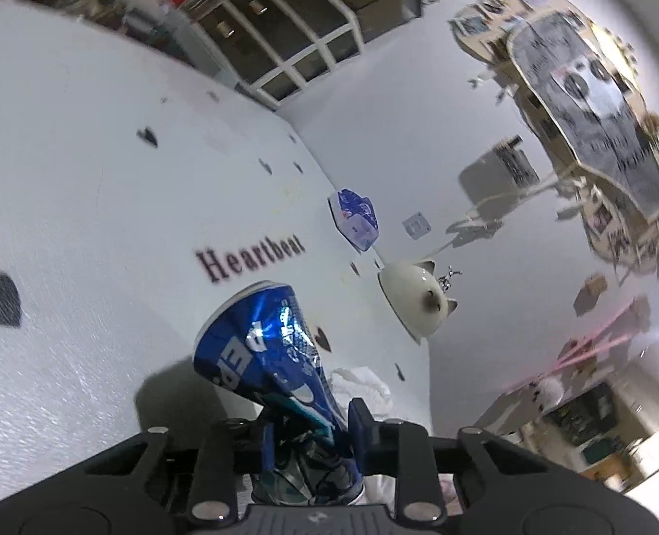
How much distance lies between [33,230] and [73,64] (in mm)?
205

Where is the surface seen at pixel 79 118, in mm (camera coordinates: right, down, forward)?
(-176, -117, 197)

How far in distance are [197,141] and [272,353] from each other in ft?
1.016

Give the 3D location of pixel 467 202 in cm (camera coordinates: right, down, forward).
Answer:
(34.6, -17.3, 85.1)

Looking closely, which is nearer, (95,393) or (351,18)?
(95,393)

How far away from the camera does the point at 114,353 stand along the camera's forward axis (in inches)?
5.49

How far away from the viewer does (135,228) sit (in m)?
0.199

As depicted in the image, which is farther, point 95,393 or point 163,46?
point 163,46

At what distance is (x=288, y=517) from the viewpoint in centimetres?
5.3

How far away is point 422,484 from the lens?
64 mm

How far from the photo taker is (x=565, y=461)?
2077 millimetres

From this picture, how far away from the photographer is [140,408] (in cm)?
13.5

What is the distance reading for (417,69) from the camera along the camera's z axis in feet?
2.708

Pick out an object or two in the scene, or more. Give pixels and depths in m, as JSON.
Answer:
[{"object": "can", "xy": [264, 348], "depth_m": 0.125}]

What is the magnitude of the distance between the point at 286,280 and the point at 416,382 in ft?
1.138

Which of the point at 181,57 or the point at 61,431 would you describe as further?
the point at 181,57

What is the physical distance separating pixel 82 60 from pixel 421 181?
783mm

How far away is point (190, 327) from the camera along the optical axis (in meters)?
0.197
